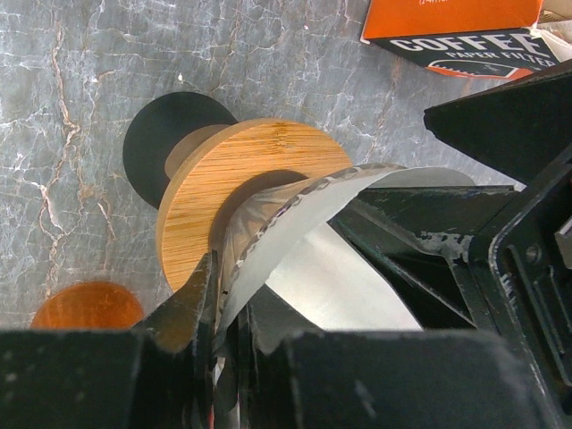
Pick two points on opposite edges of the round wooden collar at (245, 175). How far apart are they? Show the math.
Actual size ≈ 7.9 cm
Edge pixels: (156, 239), (313, 128)
Size in the image = √((313 - 156)² + (239 - 128)²) = 192 px
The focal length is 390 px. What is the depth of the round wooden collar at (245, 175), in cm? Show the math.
Depth = focal length · actual size / size in the image = 390 · 7.9 / 192 = 16.0 cm
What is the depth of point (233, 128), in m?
0.152
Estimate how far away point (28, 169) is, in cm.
25.7
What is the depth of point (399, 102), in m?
0.361
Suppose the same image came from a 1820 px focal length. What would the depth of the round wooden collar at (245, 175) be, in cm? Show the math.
Depth = focal length · actual size / size in the image = 1820 · 7.9 / 192 = 74.9 cm
